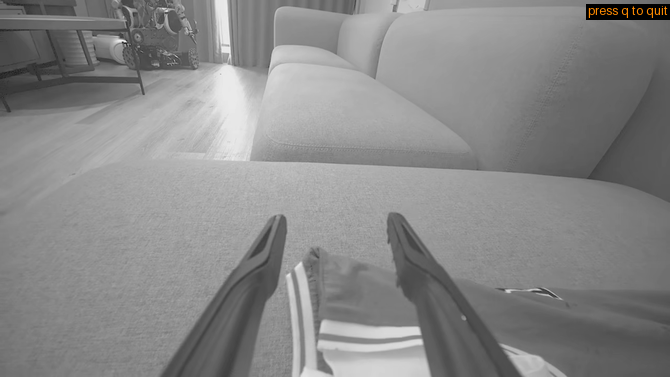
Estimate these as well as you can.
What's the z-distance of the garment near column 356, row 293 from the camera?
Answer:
19.1 cm from the camera.
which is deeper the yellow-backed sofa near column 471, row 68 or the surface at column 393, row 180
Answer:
The farther one is the yellow-backed sofa near column 471, row 68.
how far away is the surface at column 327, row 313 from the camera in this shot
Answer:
Maybe 17.7 cm.
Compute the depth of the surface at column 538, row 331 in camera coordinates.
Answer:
I'd estimate 17.1 cm.
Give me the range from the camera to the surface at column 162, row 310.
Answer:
I'd say 17.5 cm.
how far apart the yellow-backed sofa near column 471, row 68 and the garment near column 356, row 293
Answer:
Looks like 81.6 cm.
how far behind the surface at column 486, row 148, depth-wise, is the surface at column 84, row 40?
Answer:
Close to 146.6 cm.
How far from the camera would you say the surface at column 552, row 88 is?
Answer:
It's about 53.3 cm away.
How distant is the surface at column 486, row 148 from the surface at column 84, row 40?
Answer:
Straight line: 329.3 cm.
